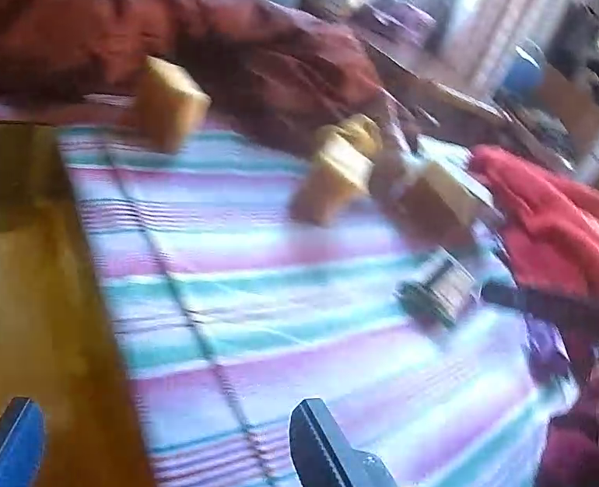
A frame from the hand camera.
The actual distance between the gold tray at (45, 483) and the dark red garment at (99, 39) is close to 34.5 cm.
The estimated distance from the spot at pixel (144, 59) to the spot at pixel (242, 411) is 33.8 cm.
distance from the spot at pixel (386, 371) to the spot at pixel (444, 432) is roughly 5.9 cm
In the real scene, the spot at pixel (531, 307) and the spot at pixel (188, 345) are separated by 19.6 cm, point to point.
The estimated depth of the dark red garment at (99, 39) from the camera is 35.5 cm.
